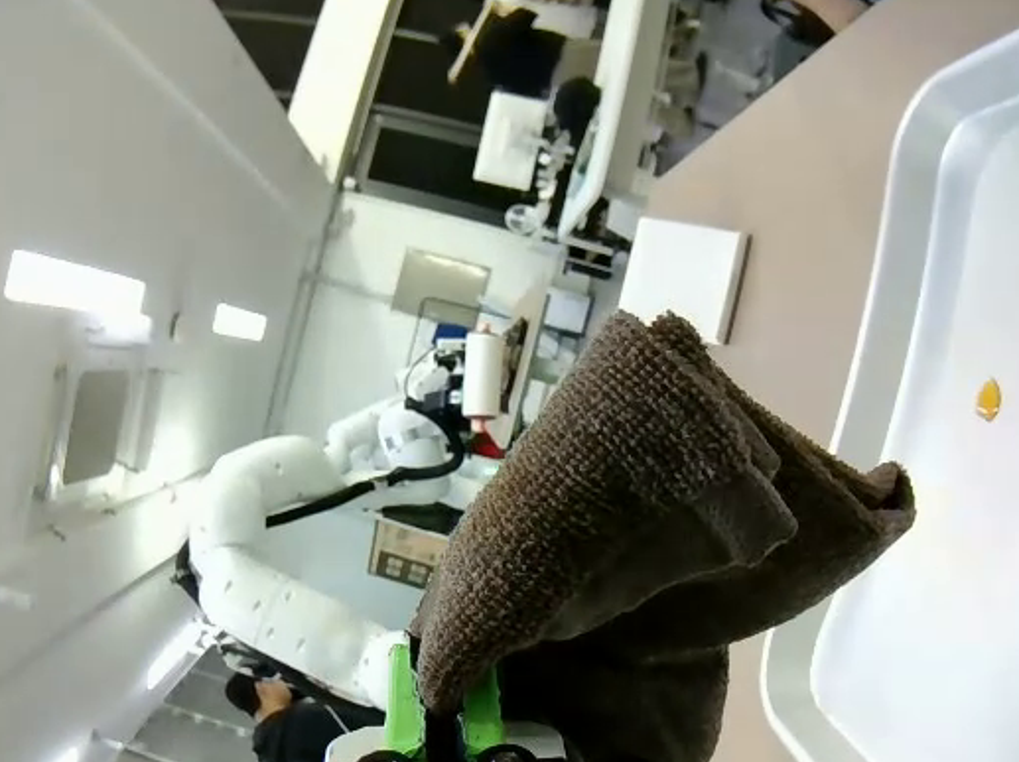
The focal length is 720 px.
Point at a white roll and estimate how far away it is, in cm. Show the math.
Location: (483, 355)
Endpoints: (481, 419), (486, 334)
Span in pixels = √((486 − 481)² + (419 − 334)²) = 85 px
Actual span ≈ 10.5 cm
Distance from the camera = focal length × actual span ÷ span in pixels = 720 × 10.5 ÷ 85 = 88.9 cm
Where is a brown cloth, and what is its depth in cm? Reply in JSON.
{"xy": [659, 522], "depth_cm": 11.1}
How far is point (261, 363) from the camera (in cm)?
526.5
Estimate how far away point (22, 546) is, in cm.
265.7
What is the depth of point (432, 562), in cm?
326.7
